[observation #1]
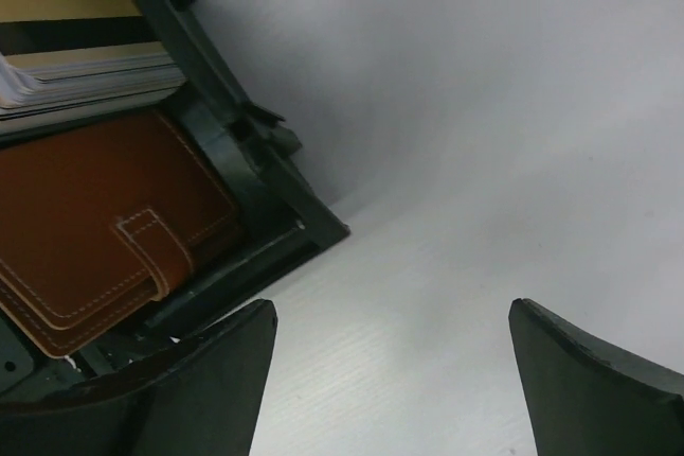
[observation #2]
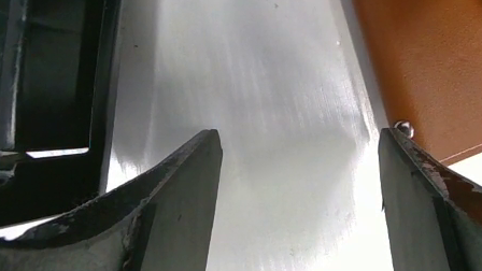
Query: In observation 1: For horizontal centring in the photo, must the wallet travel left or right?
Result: right
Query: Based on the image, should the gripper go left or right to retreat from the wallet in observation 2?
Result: left
